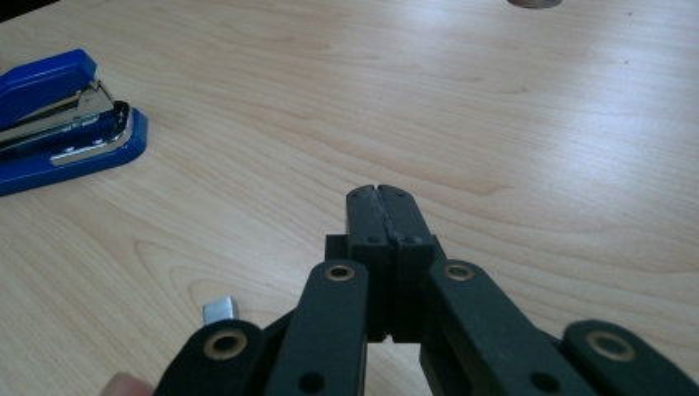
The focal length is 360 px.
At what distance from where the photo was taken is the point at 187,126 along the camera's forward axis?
25.6cm

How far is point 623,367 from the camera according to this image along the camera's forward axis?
0.166ft

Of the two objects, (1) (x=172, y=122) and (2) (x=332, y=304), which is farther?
(1) (x=172, y=122)

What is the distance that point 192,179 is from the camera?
21.8 centimetres

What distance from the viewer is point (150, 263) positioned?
0.179m

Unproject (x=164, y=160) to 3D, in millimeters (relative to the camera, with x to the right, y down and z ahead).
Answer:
(-120, -24, 232)

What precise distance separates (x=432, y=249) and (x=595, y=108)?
0.218 meters

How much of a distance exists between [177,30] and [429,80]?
0.913ft

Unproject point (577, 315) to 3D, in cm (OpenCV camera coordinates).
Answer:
(9.2, 4.7, 14.2)

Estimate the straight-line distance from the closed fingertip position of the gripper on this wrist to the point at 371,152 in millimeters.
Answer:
112

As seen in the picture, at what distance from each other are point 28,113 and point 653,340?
1.080 ft

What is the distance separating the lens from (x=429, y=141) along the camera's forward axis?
221mm

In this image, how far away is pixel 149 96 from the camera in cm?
28.9

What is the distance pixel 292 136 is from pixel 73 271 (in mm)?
140

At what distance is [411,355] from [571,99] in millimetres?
202

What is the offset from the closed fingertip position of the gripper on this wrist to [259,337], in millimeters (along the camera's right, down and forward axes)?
(-23, 16, -54)

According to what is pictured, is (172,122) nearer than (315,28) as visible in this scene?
Yes

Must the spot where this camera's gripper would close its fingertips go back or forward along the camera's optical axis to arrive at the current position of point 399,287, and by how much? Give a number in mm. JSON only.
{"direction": "back", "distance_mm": 36}

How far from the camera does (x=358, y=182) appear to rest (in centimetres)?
20.3

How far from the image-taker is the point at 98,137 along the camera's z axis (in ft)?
0.744

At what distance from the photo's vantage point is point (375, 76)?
277 mm

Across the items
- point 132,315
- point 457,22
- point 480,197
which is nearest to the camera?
point 132,315

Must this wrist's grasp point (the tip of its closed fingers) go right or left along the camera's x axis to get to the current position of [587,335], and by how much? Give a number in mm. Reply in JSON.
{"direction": "right", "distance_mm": 29}

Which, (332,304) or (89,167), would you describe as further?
(89,167)

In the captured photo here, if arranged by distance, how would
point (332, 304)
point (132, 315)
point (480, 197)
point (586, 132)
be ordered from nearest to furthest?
1. point (332, 304)
2. point (132, 315)
3. point (480, 197)
4. point (586, 132)

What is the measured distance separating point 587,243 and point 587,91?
0.131 m

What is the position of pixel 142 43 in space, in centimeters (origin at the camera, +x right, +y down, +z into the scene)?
(-20.8, -15.5, 35.9)
